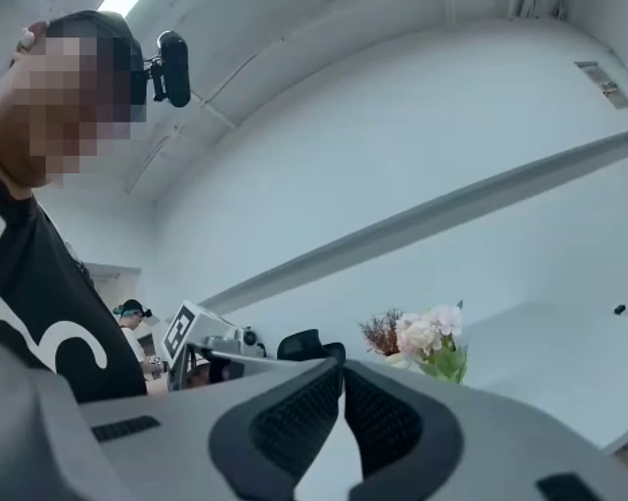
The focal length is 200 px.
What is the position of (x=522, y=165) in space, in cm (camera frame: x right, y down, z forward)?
(112.6, -50.2, 73.7)

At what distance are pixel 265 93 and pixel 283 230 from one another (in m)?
1.386

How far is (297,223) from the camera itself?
1342 millimetres

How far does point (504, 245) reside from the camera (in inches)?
33.53

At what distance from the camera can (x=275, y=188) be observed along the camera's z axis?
4.884 ft

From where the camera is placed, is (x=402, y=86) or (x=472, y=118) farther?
(x=402, y=86)

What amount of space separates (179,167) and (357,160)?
84.30 inches

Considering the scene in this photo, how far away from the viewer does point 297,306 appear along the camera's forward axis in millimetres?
1408

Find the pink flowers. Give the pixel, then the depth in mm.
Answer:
(430, 336), 281 mm

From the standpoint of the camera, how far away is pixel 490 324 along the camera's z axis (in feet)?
2.428

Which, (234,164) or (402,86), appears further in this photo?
(234,164)

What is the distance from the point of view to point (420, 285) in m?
1.050

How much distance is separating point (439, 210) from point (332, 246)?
696 mm

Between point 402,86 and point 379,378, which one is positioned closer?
point 379,378

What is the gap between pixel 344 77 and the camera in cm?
138.4

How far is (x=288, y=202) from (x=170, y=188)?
2049mm

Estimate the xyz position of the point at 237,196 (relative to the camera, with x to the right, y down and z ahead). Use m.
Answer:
(-0.648, -0.452, 1.678)

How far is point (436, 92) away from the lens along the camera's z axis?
1024mm
